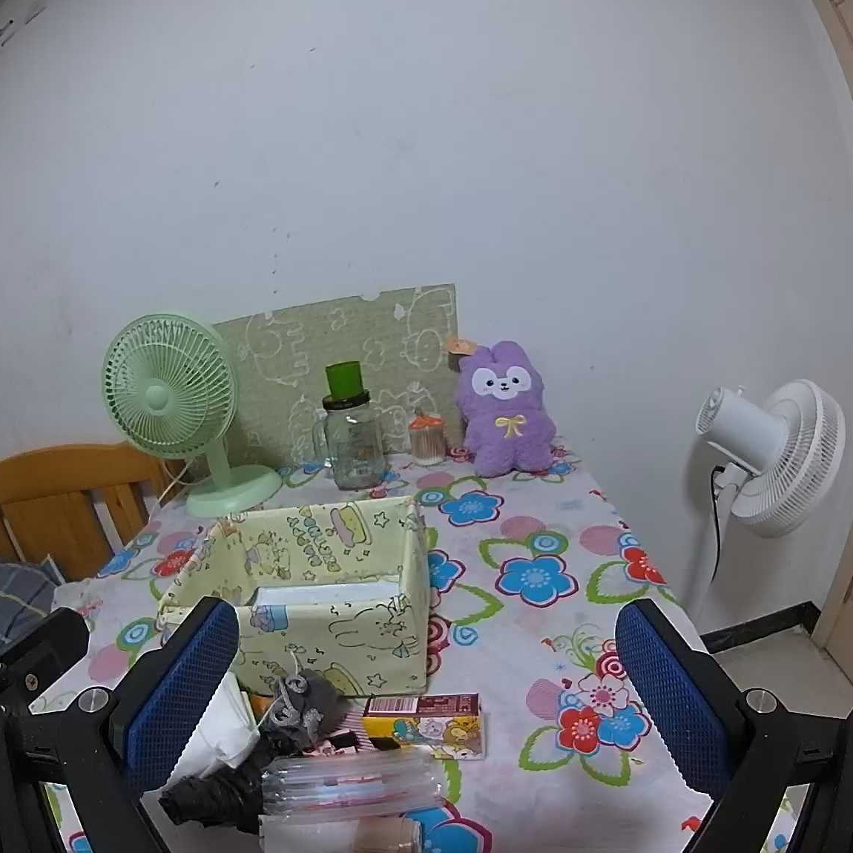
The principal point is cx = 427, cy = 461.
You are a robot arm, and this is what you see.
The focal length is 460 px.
With axes x forward, y left, z up, give the vector in centimetres that goes from the camera to the purple plush rabbit.
(66.9, -11.3, 12.2)
I need the 3D location of the green lid in the camera's coordinate frame (x forward, y left, z up). What is it in centimetres?
(63.8, 11.6, 13.2)
